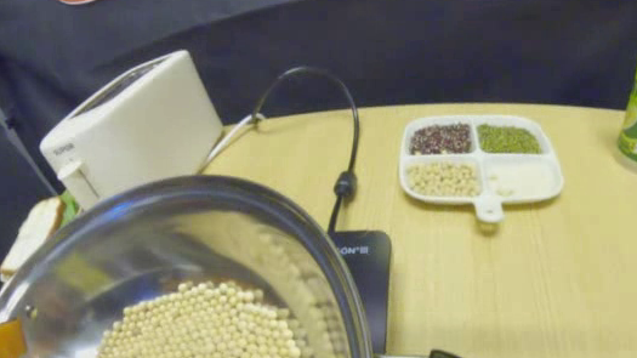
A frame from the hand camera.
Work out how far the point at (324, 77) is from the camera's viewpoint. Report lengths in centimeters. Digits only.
58.5
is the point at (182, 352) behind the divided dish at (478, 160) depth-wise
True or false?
false
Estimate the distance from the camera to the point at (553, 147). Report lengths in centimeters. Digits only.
39.0
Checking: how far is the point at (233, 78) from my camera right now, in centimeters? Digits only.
59.8
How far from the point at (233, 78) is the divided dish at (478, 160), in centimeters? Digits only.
41.2
